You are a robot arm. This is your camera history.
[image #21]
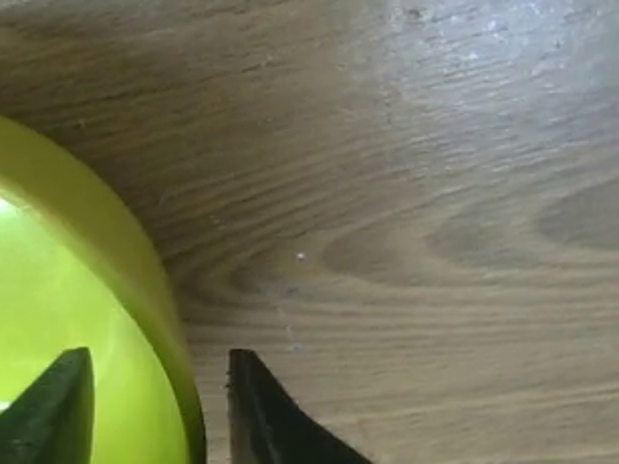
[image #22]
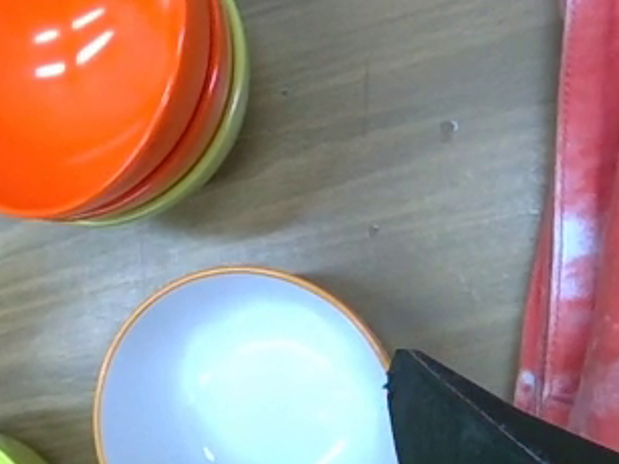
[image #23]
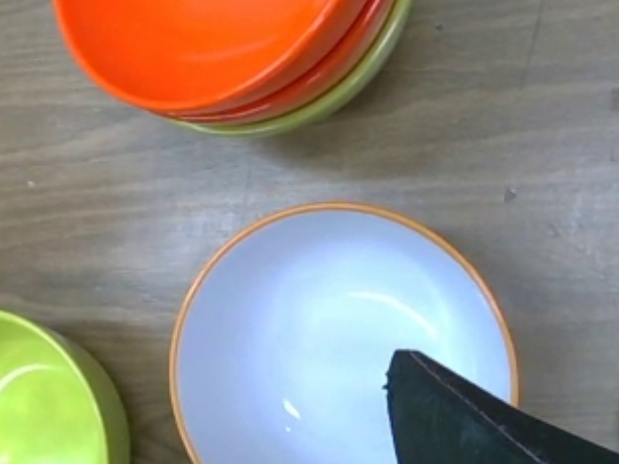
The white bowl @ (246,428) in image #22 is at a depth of 0.31 metres.
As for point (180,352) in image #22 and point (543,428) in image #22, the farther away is point (180,352) in image #22.
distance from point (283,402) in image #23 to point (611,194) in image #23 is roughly 0.14 metres
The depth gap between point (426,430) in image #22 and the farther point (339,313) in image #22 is 0.14 metres.
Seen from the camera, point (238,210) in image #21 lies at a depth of 0.16 metres.
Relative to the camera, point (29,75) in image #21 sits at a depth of 0.15 metres.
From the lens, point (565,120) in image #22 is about 0.28 metres away.
